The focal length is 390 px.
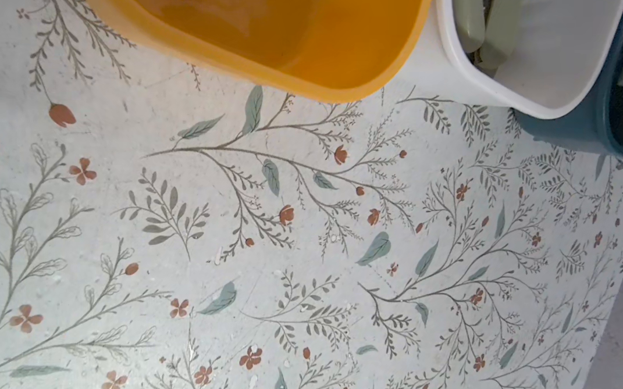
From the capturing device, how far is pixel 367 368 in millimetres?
324

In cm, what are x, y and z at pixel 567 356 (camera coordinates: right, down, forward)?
(30.0, 19.0, 55.5)

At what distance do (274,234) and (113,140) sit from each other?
0.11m

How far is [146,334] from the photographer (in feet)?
0.66

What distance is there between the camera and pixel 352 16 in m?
0.22

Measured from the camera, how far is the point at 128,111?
0.591 ft

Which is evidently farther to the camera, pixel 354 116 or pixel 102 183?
pixel 354 116

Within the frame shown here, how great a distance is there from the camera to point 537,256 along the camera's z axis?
457 millimetres

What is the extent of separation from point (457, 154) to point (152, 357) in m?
0.27

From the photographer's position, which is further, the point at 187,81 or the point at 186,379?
the point at 186,379

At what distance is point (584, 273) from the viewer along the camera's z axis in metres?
0.54

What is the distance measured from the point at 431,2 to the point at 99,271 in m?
0.21

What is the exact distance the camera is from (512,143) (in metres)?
0.39

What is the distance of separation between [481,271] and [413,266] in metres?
0.10

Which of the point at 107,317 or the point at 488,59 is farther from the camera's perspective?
the point at 488,59

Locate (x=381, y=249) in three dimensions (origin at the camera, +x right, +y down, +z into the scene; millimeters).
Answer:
(47, 40, 308)

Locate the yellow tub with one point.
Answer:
(345, 67)

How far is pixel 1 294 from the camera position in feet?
0.50
